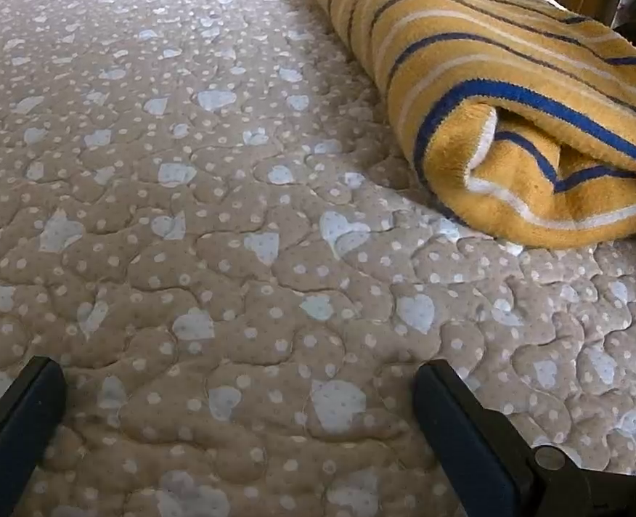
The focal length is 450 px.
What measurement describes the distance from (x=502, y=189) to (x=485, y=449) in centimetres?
10.1

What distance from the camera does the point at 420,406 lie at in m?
0.110

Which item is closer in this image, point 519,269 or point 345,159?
point 519,269

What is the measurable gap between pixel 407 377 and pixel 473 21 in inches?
5.57

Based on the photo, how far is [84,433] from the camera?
93mm

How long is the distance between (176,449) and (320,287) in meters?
0.064

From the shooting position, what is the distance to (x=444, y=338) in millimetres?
131

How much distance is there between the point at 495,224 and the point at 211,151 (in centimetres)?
11.4

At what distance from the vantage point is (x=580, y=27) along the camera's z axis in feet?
0.700

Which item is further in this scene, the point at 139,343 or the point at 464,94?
the point at 464,94

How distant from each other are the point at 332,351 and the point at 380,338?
0.59 inches

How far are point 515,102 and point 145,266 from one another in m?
0.131

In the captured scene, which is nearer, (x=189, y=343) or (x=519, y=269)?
(x=189, y=343)

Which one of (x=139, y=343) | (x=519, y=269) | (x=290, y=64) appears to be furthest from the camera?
(x=290, y=64)

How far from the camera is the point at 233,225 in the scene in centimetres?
14.7

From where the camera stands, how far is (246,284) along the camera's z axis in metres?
0.132

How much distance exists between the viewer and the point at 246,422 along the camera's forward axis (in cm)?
10.5

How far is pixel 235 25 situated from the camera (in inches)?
10.39

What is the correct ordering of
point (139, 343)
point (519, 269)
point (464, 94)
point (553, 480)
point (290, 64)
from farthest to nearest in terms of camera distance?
1. point (290, 64)
2. point (519, 269)
3. point (464, 94)
4. point (139, 343)
5. point (553, 480)

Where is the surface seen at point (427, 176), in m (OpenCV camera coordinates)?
(0.040, -0.029, 0.155)

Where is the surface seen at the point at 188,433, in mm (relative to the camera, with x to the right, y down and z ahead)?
(-30, 43, 100)

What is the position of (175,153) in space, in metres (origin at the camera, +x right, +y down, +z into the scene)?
(-0.056, -0.041, 0.166)

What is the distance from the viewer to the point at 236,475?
3.77 inches
